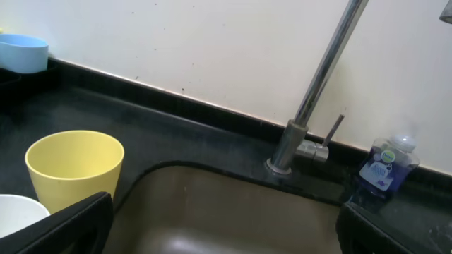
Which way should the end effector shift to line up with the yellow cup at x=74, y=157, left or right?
Left.
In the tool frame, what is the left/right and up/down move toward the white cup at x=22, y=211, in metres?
0.178 m to the left / 0.082 m down.
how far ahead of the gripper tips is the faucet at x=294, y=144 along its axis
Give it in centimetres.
29.2 cm.
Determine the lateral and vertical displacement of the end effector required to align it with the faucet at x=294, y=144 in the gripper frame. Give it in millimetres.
121 mm to the right / 149 mm down.
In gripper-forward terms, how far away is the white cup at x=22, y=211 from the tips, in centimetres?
7.0 cm.
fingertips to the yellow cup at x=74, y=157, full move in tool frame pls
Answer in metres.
0.168 m to the left / 0.070 m down / 0.134 m forward.
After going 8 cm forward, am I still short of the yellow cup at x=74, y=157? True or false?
True.
